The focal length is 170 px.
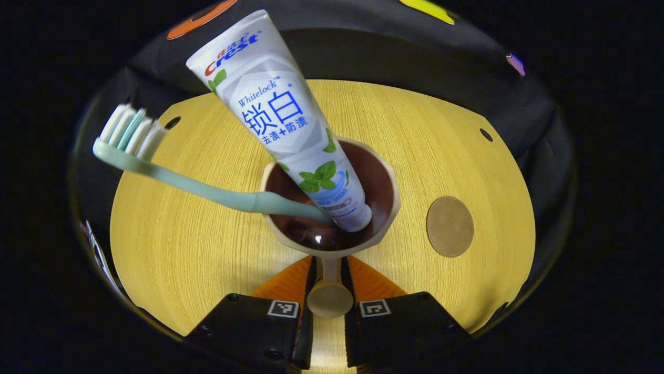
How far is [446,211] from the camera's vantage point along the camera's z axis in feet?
0.635

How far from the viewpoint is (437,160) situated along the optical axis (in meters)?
0.237

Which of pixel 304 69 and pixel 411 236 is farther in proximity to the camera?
pixel 304 69

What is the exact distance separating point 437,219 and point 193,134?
46.6cm

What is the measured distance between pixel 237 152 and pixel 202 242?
158 millimetres

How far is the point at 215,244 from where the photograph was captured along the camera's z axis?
15.9 centimetres

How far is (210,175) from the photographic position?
20.2 cm

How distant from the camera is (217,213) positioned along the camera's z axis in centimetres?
17.8

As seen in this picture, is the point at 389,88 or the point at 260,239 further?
the point at 389,88

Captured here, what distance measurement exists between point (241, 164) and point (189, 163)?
4.66 inches

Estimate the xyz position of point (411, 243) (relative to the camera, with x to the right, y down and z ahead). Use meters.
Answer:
(0.095, 0.076, 0.174)

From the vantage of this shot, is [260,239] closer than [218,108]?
Yes

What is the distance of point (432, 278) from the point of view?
15.2 cm

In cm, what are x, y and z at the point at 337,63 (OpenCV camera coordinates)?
(1.3, -30.2, 27.0)

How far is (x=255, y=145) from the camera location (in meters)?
0.231

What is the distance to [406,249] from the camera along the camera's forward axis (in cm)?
17.1

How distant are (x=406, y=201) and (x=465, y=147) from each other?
0.755 feet
